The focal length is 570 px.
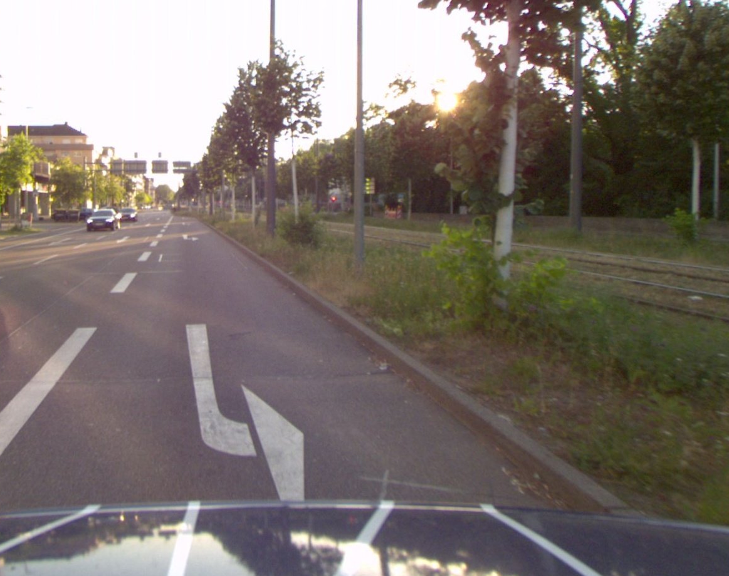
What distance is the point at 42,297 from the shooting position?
9.50 m

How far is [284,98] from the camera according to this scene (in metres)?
14.7

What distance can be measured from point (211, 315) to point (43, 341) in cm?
255

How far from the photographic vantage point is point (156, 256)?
1740cm

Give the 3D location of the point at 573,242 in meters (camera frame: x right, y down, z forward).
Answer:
(6.15, -1.57, 21.01)

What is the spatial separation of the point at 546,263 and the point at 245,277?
7239 millimetres

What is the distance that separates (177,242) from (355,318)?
17.2m

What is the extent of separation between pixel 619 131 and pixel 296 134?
26678 mm

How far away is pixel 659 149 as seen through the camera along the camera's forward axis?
36.7 meters

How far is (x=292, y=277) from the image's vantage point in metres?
11.6

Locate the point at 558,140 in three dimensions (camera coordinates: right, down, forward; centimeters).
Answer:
(1426, -1192, 5069)

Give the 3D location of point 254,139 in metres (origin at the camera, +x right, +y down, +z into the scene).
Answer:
(-4.79, -6.32, 23.78)

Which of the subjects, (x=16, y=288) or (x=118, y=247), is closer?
(x=16, y=288)

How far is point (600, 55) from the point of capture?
40.6 meters

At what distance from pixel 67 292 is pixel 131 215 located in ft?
147

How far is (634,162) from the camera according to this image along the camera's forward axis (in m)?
43.4

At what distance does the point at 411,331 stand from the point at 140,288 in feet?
21.0

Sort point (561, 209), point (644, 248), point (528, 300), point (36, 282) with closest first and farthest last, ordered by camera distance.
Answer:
point (528, 300) < point (36, 282) < point (644, 248) < point (561, 209)

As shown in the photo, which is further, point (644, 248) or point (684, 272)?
point (644, 248)

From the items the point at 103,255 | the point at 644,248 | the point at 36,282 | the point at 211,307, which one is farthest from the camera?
the point at 644,248

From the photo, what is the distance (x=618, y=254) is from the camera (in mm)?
18143

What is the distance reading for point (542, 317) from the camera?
22.7ft
